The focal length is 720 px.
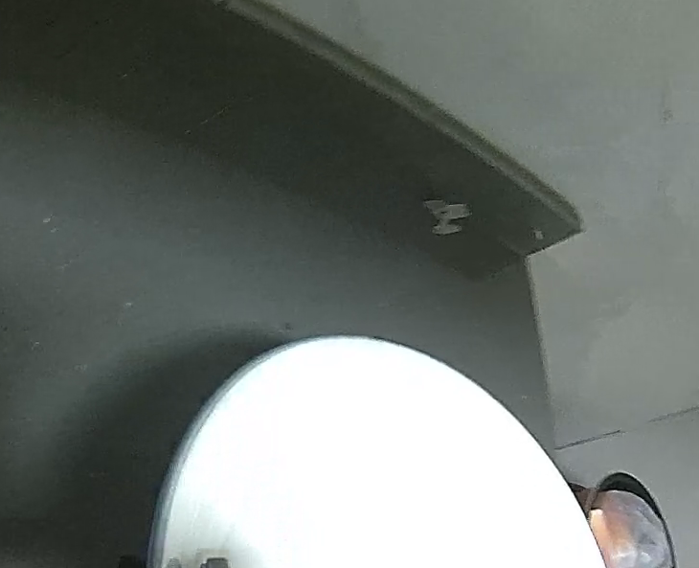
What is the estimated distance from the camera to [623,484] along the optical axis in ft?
2.476

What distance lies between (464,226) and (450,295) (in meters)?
0.061

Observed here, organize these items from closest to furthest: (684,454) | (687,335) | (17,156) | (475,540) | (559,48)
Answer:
(475,540), (17,156), (559,48), (687,335), (684,454)

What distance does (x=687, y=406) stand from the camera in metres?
0.882

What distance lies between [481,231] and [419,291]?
93mm

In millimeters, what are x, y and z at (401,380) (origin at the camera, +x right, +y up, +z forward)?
(16, -29, 215)

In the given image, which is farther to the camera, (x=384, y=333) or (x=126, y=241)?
(x=384, y=333)

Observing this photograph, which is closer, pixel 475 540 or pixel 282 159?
pixel 475 540

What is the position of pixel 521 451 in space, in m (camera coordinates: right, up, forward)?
(0.059, -0.053, 0.231)

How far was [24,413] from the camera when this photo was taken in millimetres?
206

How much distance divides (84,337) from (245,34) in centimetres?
15.8

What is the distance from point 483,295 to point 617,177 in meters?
0.124

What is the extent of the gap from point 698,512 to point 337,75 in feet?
2.558

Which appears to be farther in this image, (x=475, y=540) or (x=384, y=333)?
(x=384, y=333)

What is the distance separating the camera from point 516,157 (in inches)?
16.56

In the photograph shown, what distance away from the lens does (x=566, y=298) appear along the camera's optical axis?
0.591 meters

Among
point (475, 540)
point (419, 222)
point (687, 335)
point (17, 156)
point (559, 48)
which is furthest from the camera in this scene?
point (687, 335)

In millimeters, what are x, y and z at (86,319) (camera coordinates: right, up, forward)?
(-91, -11, 236)

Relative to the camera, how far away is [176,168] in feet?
0.969

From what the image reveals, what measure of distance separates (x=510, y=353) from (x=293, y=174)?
6.94 inches

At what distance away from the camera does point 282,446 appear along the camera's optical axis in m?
0.189

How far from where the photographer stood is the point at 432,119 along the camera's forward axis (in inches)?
14.72

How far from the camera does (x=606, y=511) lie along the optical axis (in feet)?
2.368
